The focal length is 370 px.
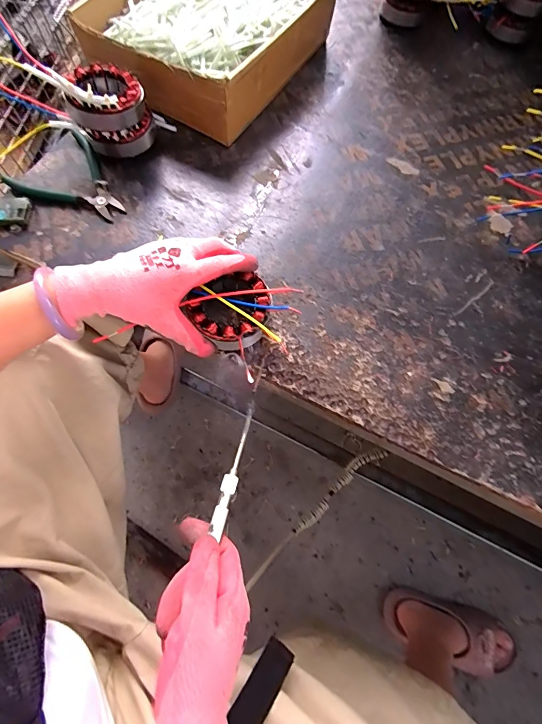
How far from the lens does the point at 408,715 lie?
501 millimetres

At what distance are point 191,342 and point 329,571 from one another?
0.66 meters

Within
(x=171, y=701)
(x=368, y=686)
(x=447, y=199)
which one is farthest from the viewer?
(x=368, y=686)

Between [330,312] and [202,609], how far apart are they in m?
0.29

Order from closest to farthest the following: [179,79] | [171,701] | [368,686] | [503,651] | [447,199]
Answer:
[171,701] → [179,79] → [447,199] → [368,686] → [503,651]

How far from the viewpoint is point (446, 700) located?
0.55 meters

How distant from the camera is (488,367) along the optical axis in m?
0.40

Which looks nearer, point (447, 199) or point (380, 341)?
point (380, 341)

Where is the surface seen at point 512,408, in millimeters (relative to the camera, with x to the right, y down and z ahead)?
(250, 46, 388)

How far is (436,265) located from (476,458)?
0.722 feet

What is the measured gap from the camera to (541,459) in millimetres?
371

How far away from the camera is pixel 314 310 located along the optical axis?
41.5cm

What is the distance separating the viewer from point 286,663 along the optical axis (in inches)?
17.40

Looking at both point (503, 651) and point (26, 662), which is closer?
point (26, 662)

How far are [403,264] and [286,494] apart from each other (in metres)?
0.62

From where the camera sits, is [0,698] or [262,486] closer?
[0,698]

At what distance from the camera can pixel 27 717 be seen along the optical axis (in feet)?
0.98

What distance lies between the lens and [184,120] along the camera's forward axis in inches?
18.39

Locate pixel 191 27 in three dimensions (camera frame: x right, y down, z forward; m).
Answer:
(-0.102, -0.430, 0.431)

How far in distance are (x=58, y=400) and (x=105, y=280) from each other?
0.15 m

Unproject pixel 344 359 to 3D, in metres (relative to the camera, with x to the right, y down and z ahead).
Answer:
(0.079, -0.005, 0.397)

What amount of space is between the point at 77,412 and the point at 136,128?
13.54 inches

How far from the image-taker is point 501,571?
834 millimetres
